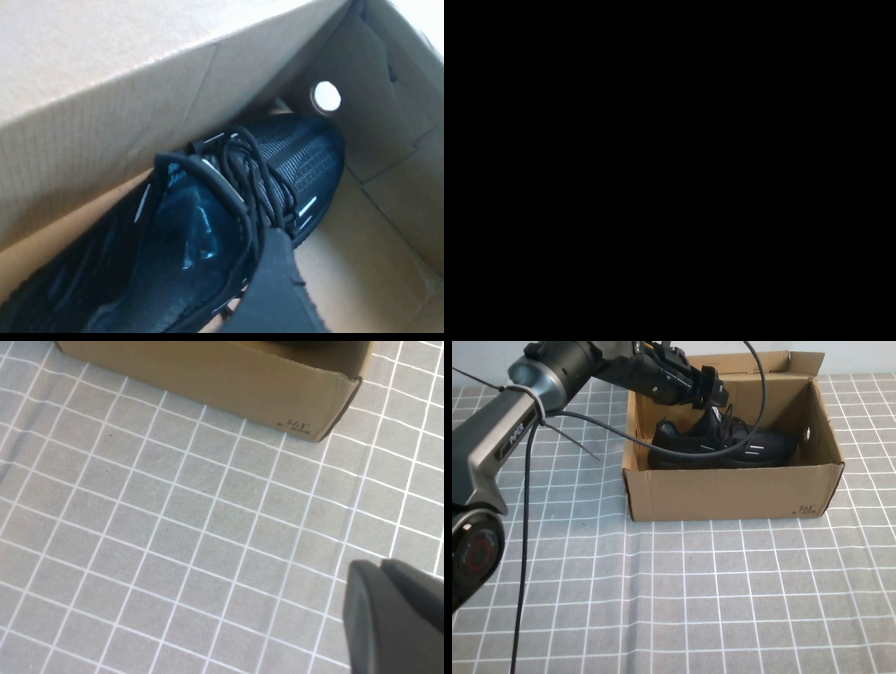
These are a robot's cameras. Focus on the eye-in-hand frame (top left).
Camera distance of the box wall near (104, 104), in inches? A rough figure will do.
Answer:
From the lens, the box wall near (104, 104) is about 7 in away.
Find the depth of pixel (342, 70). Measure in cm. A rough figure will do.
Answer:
Seen from the camera, pixel (342, 70) lies at a depth of 30 cm.
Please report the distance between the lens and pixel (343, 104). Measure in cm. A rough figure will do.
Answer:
Measured from the camera, pixel (343, 104) is 32 cm away.
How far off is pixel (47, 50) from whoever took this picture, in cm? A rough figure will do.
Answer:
In this image, the depth of pixel (47, 50) is roughly 19 cm.
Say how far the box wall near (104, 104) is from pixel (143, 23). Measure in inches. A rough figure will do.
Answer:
Measured point to point, the box wall near (104, 104) and pixel (143, 23) are 2 in apart.
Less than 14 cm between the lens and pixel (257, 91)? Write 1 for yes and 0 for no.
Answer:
0
